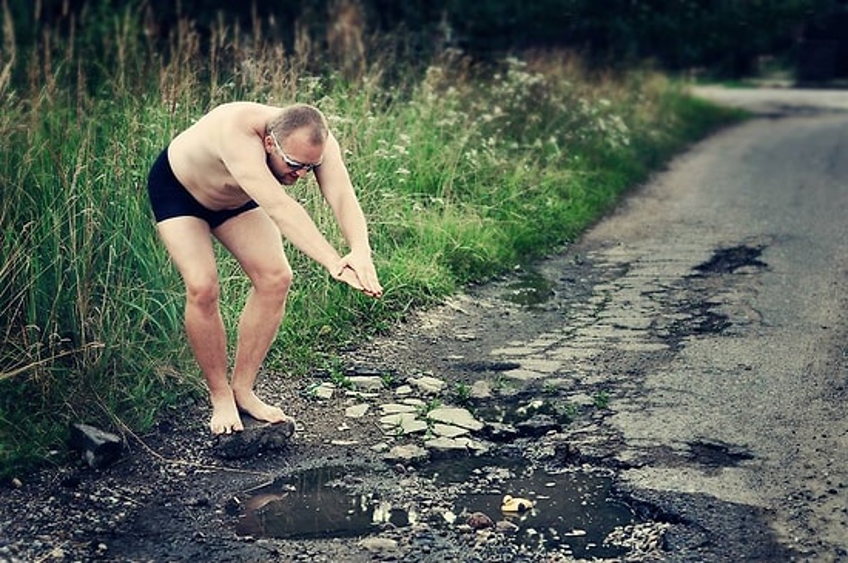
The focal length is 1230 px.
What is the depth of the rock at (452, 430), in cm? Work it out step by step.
Endpoints: (431, 427), (468, 433)
Physical span ≈ 15.4 cm
Span in pixels = √((468 − 431)² + (433 − 427)²) = 37 px
Distance from the camera = focal length × physical span / span in pixels = 1230 × 15.4 / 37 = 511.9 cm
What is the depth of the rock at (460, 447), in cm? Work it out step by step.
Endpoints: (424, 443), (487, 446)
Physical span ≈ 25.1 cm
Span in pixels = √((487 − 424)² + (446 − 443)²) = 63 px
Distance from the camera = focal length × physical span / span in pixels = 1230 × 25.1 / 63 = 490.0 cm
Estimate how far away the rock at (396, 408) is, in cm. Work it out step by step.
Endpoints: (380, 409), (415, 407)
Physical span ≈ 15.3 cm
Span in pixels = √((415 − 380)² + (409 − 407)²) = 35 px
Distance from the camera = focal length × physical span / span in pixels = 1230 × 15.3 / 35 = 537.7 cm
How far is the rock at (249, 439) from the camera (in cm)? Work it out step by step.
Endpoints: (213, 441), (294, 427)
Physical span ≈ 32.2 cm
Span in pixels = √((294 − 213)² + (441 − 427)²) = 82 px
Distance from the camera = focal length × physical span / span in pixels = 1230 × 32.2 / 82 = 483.0 cm
